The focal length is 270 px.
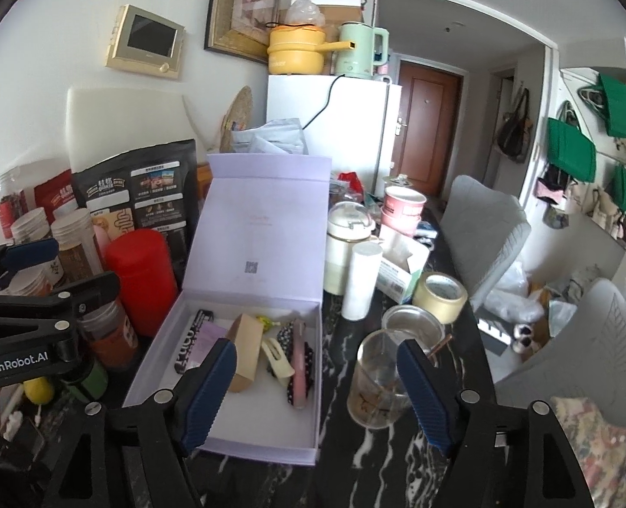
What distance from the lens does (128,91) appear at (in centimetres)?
38.4

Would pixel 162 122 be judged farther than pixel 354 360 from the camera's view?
Yes

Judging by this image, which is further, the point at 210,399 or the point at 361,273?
the point at 361,273

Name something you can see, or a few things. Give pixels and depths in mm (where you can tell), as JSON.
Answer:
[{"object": "black-and-purple packet", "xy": [188, 345], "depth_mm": 333}, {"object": "white cylinder", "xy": [362, 279], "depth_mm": 397}, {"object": "gold carton", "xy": [245, 342], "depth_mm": 316}, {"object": "glass beaker", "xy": [377, 386]}, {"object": "red canister", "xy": [143, 277], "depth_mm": 308}, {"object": "open lilac gift box", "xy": [245, 433], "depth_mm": 254}]

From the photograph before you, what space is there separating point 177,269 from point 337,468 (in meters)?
0.398

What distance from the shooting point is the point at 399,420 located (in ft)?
0.915

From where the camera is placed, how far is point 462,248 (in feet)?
2.196

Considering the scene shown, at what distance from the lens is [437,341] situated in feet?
1.142

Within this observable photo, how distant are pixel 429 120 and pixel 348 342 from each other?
3.677 m

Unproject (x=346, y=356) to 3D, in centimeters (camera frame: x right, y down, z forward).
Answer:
(4.9, 15.0, 37.1)

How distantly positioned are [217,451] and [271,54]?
44.92 inches

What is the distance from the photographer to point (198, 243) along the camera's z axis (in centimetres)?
41.2

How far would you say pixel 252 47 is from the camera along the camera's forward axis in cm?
73.4

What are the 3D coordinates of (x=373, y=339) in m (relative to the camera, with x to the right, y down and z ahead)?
(0.064, 0.090, 0.269)

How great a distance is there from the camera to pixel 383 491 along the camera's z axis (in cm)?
19.7

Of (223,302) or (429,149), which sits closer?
(223,302)

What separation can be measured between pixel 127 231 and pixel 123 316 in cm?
15.2

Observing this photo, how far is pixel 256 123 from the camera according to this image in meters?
1.045
